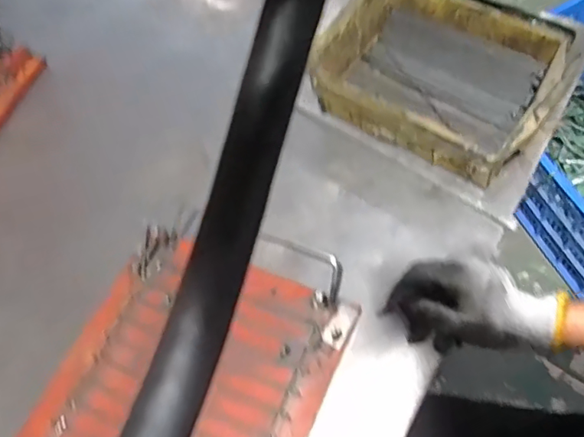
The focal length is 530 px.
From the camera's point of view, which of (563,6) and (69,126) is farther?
(563,6)

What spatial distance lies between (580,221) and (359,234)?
63.0cm

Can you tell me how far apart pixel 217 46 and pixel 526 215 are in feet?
2.599

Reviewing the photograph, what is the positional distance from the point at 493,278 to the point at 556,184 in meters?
0.627

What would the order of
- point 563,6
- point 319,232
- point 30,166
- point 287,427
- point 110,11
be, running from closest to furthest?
point 287,427 → point 319,232 → point 30,166 → point 110,11 → point 563,6

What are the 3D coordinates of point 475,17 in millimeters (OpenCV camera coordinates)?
(208, -228, 554)

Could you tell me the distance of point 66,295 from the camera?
599 mm

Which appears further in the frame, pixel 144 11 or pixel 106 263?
pixel 144 11

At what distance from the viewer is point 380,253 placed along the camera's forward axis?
1.747ft

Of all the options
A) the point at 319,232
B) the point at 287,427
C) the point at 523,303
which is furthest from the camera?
the point at 319,232

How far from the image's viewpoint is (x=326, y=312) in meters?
0.507

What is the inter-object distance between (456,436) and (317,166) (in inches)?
12.57

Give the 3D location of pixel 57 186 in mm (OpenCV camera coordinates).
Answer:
(-268, -41, 657)

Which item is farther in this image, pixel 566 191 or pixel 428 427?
pixel 566 191

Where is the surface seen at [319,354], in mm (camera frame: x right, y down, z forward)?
(28, 123, 498)

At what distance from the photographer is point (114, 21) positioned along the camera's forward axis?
0.740m

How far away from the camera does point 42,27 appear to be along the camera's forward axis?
2.468ft

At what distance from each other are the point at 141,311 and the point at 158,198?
0.136 metres

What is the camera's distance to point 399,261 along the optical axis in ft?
1.720

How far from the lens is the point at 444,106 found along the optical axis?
23.05 inches

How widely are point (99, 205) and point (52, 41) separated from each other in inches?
10.48

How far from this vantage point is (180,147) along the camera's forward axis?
65.1 cm

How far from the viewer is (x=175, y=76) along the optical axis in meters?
0.700
